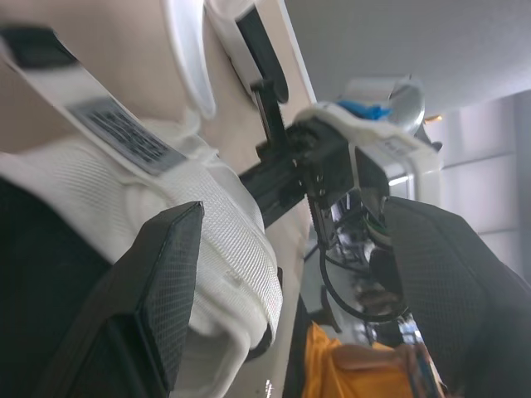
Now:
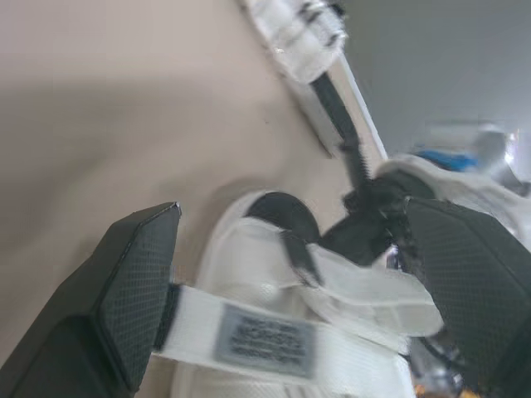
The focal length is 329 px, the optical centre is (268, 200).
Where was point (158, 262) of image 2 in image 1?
on the gripper
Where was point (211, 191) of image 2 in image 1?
hidden
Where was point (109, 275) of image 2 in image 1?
on the gripper
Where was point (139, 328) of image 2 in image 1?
on the gripper
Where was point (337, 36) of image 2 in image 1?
out of view
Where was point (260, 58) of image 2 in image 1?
out of view
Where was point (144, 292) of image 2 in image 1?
on the gripper
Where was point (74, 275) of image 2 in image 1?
on the gripper
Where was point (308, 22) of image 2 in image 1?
out of view
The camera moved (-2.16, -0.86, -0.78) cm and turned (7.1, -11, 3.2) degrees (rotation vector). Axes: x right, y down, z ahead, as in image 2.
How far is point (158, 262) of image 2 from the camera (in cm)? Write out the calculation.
In image 1: it moves with the camera, so can't triangulate
Depth by eye ≈ 8.3 cm
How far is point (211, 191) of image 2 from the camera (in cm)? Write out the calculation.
In image 1: hidden, so can't triangulate
Depth by eye ≈ 20.2 cm
